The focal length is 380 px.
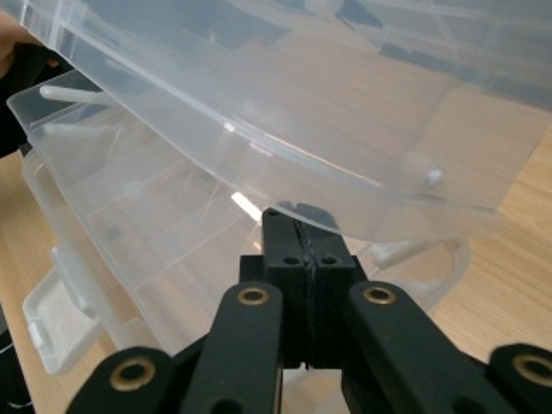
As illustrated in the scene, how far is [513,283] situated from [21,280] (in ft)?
1.44

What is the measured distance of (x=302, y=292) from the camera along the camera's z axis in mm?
79

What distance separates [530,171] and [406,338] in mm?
412

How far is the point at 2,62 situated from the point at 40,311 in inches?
11.50

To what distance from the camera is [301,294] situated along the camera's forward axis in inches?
3.11

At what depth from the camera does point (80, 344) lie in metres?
0.22

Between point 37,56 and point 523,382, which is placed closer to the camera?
point 523,382

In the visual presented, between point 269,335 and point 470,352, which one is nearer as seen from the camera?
point 269,335

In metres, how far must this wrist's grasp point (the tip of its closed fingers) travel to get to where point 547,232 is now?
0.32

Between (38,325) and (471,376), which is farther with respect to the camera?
(38,325)

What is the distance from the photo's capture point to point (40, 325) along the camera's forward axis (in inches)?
9.49

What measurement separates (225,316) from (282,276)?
0.061 feet

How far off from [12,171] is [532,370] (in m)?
0.58

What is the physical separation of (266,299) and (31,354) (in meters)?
0.32

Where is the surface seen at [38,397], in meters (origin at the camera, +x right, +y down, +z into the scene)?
(-0.178, 0.143, 0.273)

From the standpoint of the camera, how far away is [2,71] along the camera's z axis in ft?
1.29

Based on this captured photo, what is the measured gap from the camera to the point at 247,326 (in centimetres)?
6.1

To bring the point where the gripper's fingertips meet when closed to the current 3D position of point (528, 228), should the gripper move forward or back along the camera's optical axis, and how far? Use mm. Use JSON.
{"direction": "forward", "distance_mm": 227}

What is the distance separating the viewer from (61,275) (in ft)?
0.75

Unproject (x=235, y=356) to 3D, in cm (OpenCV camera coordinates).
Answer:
(-0.6, 2.2, 5.4)

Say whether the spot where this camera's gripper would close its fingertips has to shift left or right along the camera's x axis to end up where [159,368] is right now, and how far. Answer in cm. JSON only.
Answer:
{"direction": "left", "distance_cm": 2.2}

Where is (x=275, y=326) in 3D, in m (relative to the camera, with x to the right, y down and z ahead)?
(0.000, 0.020, 0.061)

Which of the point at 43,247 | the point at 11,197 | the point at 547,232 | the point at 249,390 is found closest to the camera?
the point at 249,390

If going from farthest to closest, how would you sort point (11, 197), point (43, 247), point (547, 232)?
point (11, 197) → point (43, 247) → point (547, 232)

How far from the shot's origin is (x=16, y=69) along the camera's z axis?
15.82 inches

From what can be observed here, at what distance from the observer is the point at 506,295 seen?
0.30 meters

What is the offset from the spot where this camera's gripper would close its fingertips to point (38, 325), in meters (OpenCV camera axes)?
(-0.161, 0.071, 0.127)
